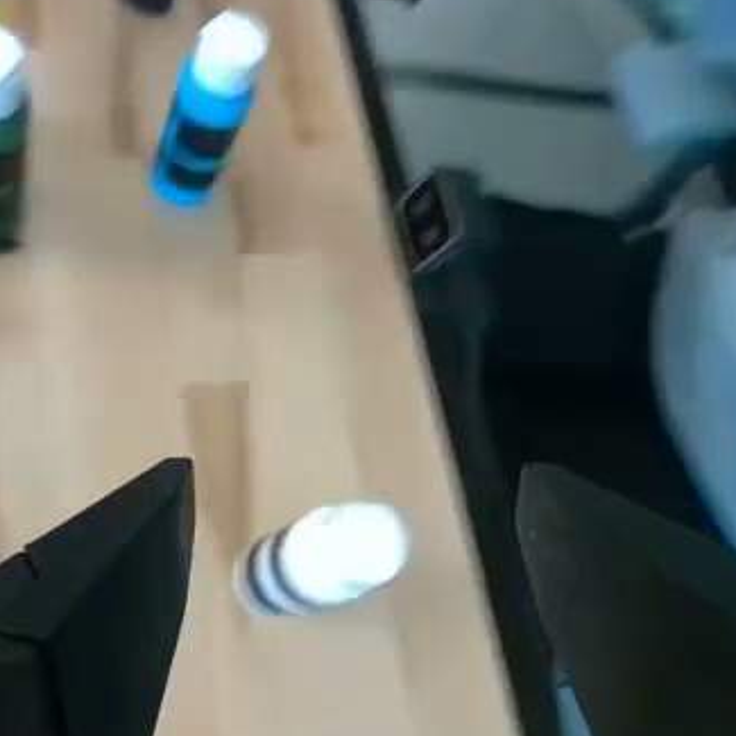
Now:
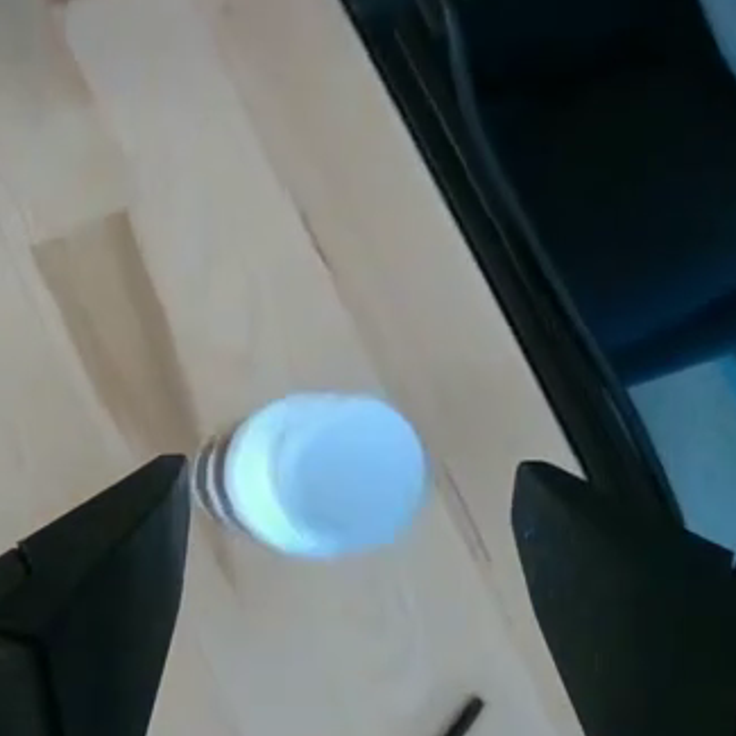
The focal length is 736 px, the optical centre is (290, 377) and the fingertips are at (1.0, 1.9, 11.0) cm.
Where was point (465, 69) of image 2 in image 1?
[478, 366]
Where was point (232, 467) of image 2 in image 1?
[264, 561]
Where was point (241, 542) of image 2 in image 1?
[255, 624]
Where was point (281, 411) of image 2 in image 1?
[312, 517]
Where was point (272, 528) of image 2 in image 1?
[289, 600]
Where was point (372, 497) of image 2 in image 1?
[369, 573]
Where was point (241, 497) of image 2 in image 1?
[267, 582]
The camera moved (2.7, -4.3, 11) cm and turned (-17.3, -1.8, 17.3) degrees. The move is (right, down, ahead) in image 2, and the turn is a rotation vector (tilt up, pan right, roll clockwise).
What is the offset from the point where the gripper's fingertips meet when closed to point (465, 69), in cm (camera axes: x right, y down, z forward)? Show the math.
Match in image 1: (478, 366)
Lens distortion: small
Without the rotation = (478, 366) rotated by (17.3, 1.8, -17.3) degrees = (468, 73)
Shift in y = 73 - 69 = 4 px, too small to triangulate
Estimated depth ~ 23.5 cm
Right of the camera = (x - centre x) * depth / focal length = (465 - 290) * 23.5 / 736 = 5.6 cm
Down from the camera = (y - centre y) * depth / focal length = (69 - 377) * 23.5 / 736 = -9.8 cm
Offset = (right, down, depth) - fingertips = (5.6, -9.8, 23.5) - (1.0, 1.9, 11.0) = (4.6, -11.7, 12.5) cm
Between the fingers? no
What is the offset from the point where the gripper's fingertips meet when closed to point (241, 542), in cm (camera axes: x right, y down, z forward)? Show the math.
Match in image 1: (255, 624)
Lens distortion: small
Without the rotation = (255, 624) rotated by (17.3, 1.8, -17.3) degrees = (318, 392)
Shift in y = 392 - 542 = -150 px
Pixels from centre = 392 - 377 = 15 px
Depth = (focal length * move down - pixels from centre * move ahead) / shift = (736 * (-4.3) - 15 * 11) / (-150) = (-3164.8 - 165) / (-150) = -3329.8 / (-150) = 22.2 cm
Right of the camera = (x - centre x) * depth / focal length = (241 - 290) * 22.2 / 736 = -1.5 cm
Down from the camera = (y - centre y) * depth / focal length = (542 - 377) * 22.2 / 736 = 5.0 cm
Offset = (right, down, depth) - fingertips = (-1.5, 5.0, 22.2) - (1.0, 1.9, 11.0) = (-2.5, 3.1, 11.2) cm
Between the fingers? no
